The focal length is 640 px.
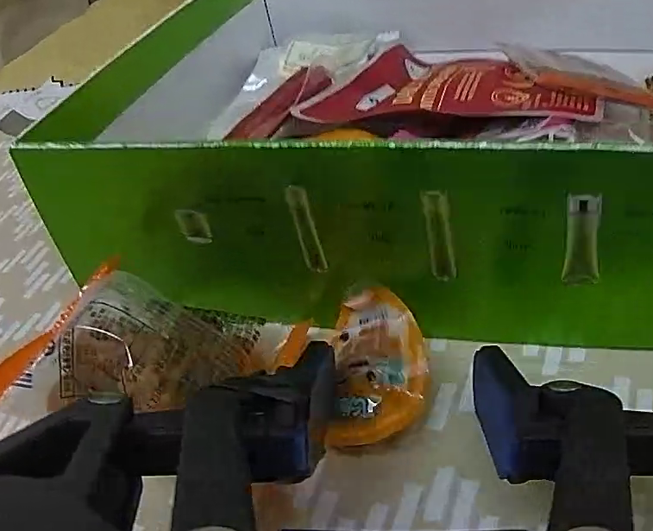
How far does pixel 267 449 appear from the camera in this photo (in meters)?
0.09

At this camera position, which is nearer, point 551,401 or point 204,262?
point 551,401

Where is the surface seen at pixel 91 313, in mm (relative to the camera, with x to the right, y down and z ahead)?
(-62, 13, 162)

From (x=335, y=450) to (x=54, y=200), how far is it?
0.13 meters

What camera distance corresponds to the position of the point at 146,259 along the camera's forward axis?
0.695ft

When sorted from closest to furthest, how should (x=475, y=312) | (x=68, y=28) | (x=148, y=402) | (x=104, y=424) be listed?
(x=104, y=424) < (x=148, y=402) < (x=475, y=312) < (x=68, y=28)

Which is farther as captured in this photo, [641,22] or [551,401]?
[641,22]

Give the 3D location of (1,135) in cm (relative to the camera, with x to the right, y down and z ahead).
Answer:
(-22.5, -8.2, 39.5)

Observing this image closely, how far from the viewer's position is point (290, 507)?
160mm

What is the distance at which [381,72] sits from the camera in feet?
0.87

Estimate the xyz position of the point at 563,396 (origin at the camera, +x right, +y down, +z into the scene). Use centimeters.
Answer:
(3.5, 2.1, 9.2)

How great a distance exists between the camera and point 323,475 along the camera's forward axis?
0.17 meters

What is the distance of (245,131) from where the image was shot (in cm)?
24.8

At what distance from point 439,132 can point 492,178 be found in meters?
0.08

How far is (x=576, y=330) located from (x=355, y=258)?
0.213 feet

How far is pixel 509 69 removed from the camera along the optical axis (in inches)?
9.71

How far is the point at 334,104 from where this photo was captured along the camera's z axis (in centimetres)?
24.5

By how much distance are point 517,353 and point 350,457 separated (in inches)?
2.20

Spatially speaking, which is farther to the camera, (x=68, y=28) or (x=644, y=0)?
(x=68, y=28)

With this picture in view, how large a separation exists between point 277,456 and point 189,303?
0.440ft

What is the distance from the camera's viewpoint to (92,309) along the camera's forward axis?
6.41 inches

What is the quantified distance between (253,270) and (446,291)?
5.9 centimetres

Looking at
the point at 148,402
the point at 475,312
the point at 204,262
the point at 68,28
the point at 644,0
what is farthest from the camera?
the point at 68,28
